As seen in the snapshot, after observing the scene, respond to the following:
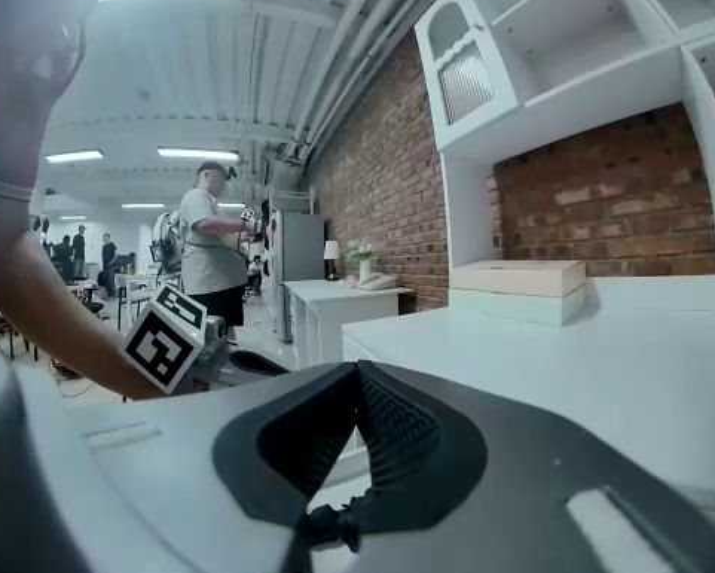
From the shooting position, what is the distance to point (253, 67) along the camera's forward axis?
156.6 cm

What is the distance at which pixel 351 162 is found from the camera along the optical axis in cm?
200.7

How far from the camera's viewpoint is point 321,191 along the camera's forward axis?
2907mm

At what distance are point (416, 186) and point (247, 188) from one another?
4.096 meters

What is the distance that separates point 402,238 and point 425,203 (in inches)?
11.86

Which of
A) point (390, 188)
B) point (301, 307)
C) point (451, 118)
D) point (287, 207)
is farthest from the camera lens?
point (287, 207)

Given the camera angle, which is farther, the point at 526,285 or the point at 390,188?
the point at 390,188

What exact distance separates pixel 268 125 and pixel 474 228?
3.337 meters

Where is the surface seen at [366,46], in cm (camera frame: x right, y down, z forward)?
(6.5, -180.2, 116.1)

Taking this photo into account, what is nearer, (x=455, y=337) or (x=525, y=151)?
(x=455, y=337)

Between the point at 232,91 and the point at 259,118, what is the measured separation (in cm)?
62.8

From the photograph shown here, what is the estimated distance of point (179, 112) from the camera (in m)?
2.016

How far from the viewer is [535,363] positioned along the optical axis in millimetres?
283

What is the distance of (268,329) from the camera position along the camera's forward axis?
3234 mm

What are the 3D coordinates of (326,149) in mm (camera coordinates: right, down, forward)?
(-425, -1815, 2667)

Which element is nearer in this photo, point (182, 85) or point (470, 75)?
point (470, 75)

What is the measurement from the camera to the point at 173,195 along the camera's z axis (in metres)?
3.969

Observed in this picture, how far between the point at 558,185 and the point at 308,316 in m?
1.383

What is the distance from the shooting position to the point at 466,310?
633 millimetres

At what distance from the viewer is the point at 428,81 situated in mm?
609

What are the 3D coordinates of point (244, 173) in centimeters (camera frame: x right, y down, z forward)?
(-217.5, -210.6, 371.0)

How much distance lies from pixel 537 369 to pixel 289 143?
364.8cm

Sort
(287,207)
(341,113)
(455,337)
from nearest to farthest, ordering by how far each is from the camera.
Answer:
(455,337), (341,113), (287,207)
